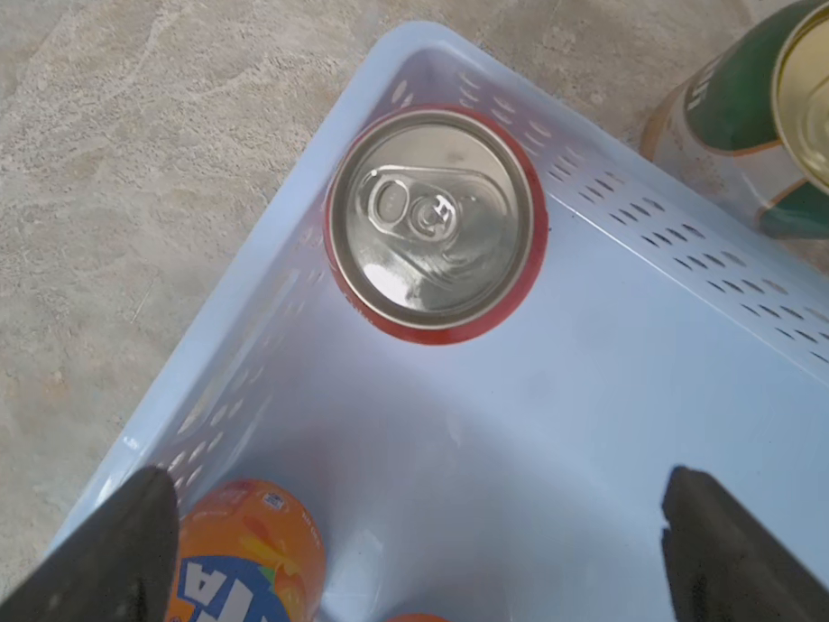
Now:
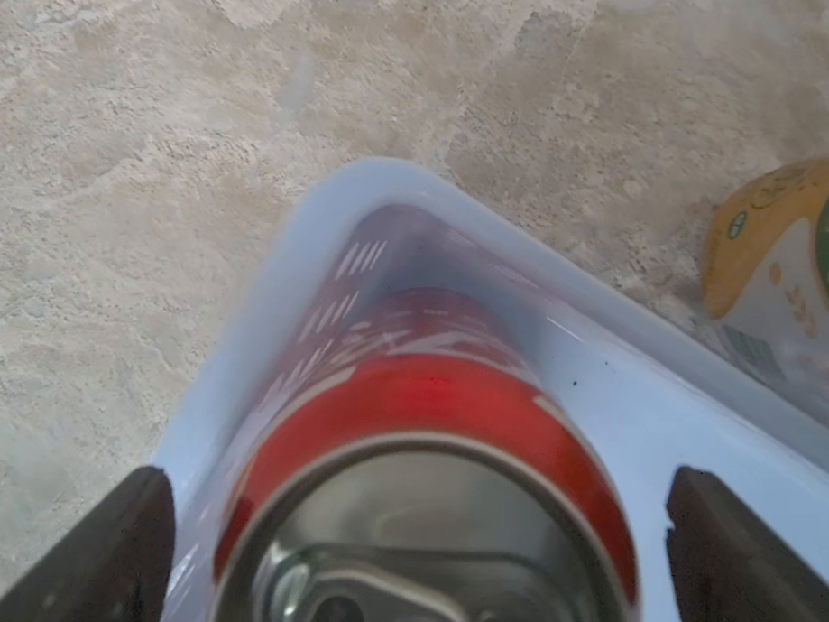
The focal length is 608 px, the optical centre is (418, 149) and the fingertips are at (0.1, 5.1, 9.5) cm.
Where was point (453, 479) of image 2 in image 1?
[450, 137]
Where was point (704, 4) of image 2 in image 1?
out of view
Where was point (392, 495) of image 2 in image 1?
[421, 142]
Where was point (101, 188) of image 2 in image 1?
[231, 87]
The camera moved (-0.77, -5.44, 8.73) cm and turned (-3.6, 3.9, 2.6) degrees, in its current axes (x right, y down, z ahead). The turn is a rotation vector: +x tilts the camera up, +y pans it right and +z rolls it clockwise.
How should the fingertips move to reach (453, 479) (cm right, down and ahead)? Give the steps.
Same point in image 1: (450, 137)
Lens distortion: small
With the camera's turn undone = (450, 137) rotated by (3.6, -3.9, -2.6) degrees = (407, 98)
Shift in y = 98 − 479 = -381 px
Pixels from centre = 98 − 149 = -51 px
Depth = (focal length × move down − pixels from centre × move ahead) ÷ shift = (608 × (-5.44) − (-51) × 8.73) ÷ (-381) = (-3307.52 − (-445.23)) ÷ (-381) = -2862.29 ÷ (-381) = 7.5 cm
Right of the camera ≈ 0.4 cm
Down from the camera ≈ 3.8 cm
Offset = (right, down, depth) − fingertips = (0.4, 3.8, 7.5) − (0.1, 5.1, 9.5) = (0.3, -1.3, -2.0) cm
Between the fingers? no
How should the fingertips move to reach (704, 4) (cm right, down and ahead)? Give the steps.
Same point in image 1: out of view, so can't triangulate
Depth by eye ≈ 20.2 cm
Right of the camera ≈ 9.6 cm
Down from the camera ≈ -4.5 cm
Offset = (right, down, depth) − fingertips = (9.6, -4.5, 20.2) − (0.1, 5.1, 9.5) = (9.5, -9.6, 10.7) cm
Between the fingers? no
